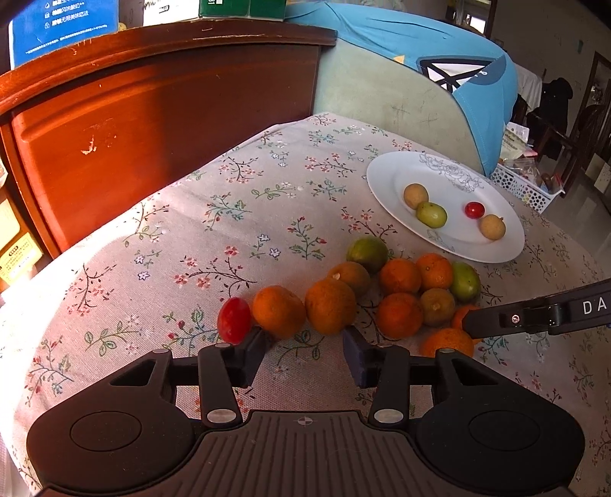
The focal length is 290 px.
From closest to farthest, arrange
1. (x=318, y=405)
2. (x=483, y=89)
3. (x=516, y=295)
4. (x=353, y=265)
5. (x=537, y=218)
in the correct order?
(x=318, y=405) < (x=353, y=265) < (x=516, y=295) < (x=483, y=89) < (x=537, y=218)

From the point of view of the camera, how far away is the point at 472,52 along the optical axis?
267mm

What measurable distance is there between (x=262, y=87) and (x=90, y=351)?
1.151 feet

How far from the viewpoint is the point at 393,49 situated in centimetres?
32.5

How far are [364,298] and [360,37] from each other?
0.407 m

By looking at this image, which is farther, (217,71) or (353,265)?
(217,71)

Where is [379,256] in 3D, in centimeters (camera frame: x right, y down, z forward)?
(5.3, -0.6, 20.3)

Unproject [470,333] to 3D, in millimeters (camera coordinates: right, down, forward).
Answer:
(104, 44, 157)

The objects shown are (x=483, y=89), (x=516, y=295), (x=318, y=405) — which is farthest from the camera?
(x=483, y=89)

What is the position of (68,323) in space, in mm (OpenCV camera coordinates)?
(-169, 42, 147)

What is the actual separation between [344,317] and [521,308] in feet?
0.346

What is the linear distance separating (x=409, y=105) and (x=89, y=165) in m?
0.428

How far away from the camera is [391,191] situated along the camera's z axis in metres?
0.287

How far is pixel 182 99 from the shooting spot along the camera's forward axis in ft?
0.770

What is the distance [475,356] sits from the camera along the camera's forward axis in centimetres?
17.1

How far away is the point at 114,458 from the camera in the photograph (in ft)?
0.126

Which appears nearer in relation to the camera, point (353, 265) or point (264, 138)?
point (353, 265)

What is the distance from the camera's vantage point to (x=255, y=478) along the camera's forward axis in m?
0.042

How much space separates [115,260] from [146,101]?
0.148 metres

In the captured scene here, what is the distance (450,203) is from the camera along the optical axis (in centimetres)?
29.9

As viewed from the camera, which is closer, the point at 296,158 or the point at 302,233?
the point at 302,233

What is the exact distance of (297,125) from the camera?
396 millimetres

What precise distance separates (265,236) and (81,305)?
0.159m
